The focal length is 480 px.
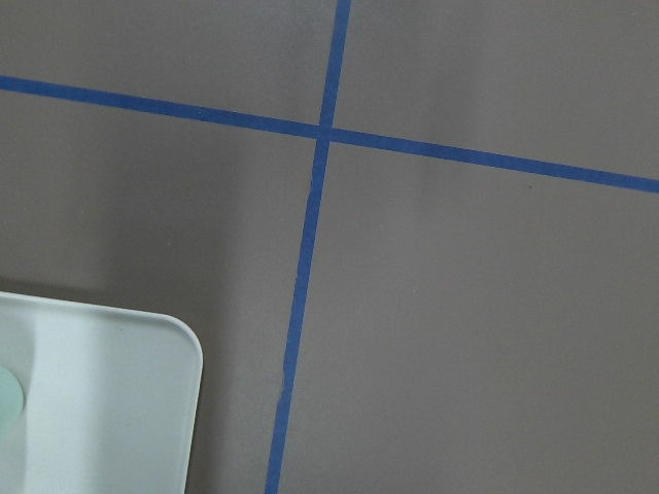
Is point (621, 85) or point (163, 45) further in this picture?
point (621, 85)

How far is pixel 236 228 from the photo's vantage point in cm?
35.7

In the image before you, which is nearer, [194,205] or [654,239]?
[194,205]

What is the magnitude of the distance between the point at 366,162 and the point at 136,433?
0.881ft

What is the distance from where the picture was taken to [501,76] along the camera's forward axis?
362 millimetres

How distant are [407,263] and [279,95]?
0.524ft

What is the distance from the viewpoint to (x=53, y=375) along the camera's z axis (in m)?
0.35

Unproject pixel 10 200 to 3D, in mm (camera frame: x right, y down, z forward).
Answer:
(-233, -33, 346)

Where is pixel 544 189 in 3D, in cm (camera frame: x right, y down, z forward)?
(16.7, -4.3, 36.9)

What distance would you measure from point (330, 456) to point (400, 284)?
0.14 m

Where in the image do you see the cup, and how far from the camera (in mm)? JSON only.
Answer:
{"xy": [9, 396], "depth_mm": 349}

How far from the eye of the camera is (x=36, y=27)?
13.39 inches

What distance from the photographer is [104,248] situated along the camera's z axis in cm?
35.2

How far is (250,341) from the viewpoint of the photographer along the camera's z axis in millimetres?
362

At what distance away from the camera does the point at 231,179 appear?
13.96 inches

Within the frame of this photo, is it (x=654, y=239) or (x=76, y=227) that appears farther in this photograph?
(x=654, y=239)

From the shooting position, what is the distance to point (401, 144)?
14.20 inches

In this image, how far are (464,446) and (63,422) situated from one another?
0.31m
